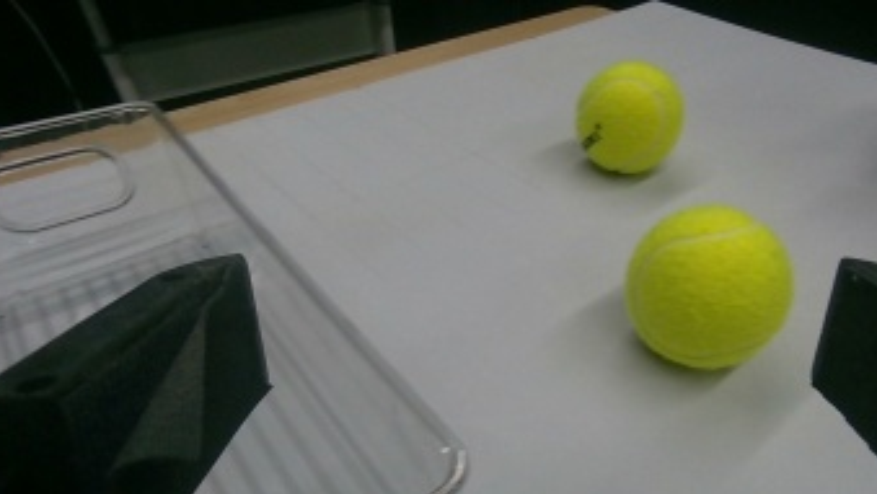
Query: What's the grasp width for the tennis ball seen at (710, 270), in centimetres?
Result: Best guess: 6.3 centimetres.
